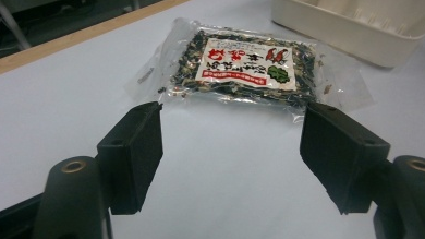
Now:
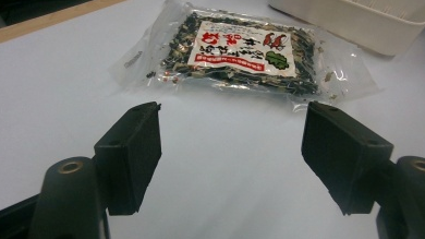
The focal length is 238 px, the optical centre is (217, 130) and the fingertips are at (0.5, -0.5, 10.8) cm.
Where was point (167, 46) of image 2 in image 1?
[176, 63]
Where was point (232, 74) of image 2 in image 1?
[236, 89]
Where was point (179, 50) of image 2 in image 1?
[187, 67]
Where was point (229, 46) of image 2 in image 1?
[233, 62]
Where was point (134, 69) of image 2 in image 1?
[146, 85]
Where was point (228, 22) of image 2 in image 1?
[233, 38]
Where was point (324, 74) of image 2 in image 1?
[323, 87]
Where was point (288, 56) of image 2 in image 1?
[289, 70]
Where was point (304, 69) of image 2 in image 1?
[304, 82]
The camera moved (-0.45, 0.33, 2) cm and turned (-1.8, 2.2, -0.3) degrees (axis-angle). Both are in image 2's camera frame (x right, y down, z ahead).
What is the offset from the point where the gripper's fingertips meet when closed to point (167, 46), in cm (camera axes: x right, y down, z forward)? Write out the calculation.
In image 1: (176, 63)
Lens distortion: small
With the camera's turn undone = (176, 63) rotated by (1.8, -2.2, 0.3) degrees = (166, 54)
Shift in y = 54 - 46 = 8 px, too small to triangulate
Estimated depth: about 27.9 cm
Right of the camera = (x - centre x) * depth / focal length = (167 - 217) * 27.9 / 238 = -5.9 cm
Down from the camera = (y - centre y) * depth / focal length = (46 - 130) * 27.9 / 238 = -9.8 cm
From the fingertips = (right, down, depth) - fingertips = (-5.9, -9.8, 27.9) - (0.5, -0.5, 10.8) = (-6.4, -9.3, 17.1) cm
Between the fingers? no
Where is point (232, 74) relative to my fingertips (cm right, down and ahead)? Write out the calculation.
In image 1: (236, 89)
Lens distortion: small
With the camera's turn undone = (236, 89) rotated by (1.8, -2.2, 0.3) degrees = (227, 81)
Shift in y = 81 - 74 = 7 px, too small to triangulate
Estimated depth: about 24.7 cm
Right of the camera = (x - centre x) * depth / focal length = (232 - 217) * 24.7 / 238 = 1.6 cm
Down from the camera = (y - centre y) * depth / focal length = (74 - 130) * 24.7 / 238 = -5.8 cm
From the fingertips = (right, down, depth) - fingertips = (1.6, -5.8, 24.7) - (0.5, -0.5, 10.8) = (1.1, -5.3, 13.9) cm
Between the fingers? no
